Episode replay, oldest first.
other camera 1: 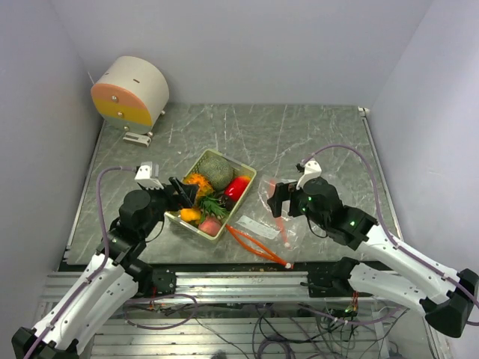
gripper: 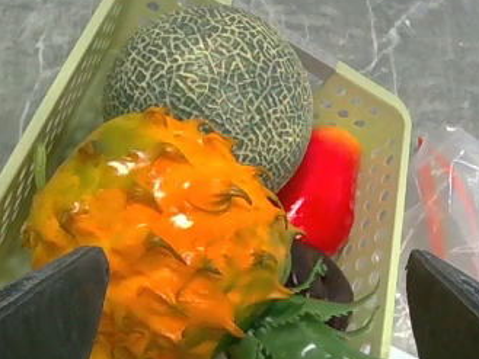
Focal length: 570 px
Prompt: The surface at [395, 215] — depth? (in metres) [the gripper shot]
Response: 0.344 m

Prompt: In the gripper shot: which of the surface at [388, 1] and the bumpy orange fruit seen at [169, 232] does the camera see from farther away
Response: the surface at [388, 1]

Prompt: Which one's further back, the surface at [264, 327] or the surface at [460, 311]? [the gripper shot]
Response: the surface at [264, 327]

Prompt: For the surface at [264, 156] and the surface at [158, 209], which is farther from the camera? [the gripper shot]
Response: the surface at [264, 156]

